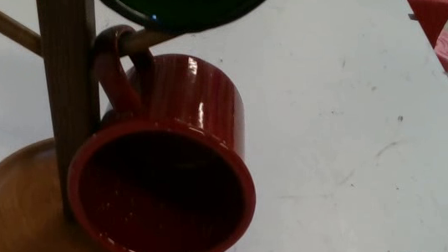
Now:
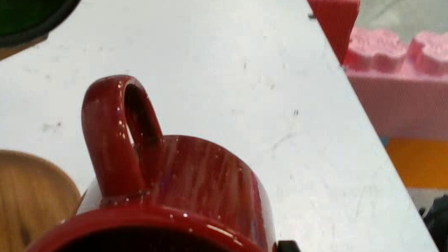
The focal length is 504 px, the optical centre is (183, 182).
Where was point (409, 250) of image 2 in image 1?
out of view
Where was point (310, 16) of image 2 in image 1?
[411, 16]
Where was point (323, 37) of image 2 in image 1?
[425, 39]
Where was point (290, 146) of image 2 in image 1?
[395, 156]
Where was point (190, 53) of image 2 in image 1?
[286, 47]
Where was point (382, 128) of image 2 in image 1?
out of view
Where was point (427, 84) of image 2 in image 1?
out of view
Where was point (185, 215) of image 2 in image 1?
moved
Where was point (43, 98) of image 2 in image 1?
hidden
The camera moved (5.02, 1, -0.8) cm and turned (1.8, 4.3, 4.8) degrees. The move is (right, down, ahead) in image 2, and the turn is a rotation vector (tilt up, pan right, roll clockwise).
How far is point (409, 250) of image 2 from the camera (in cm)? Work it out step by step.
Same point in image 1: out of view, so can't triangulate
Depth ≈ 38.1 cm
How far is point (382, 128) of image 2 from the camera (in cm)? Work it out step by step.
Same point in image 1: out of view, so can't triangulate
Depth ≈ 113.9 cm
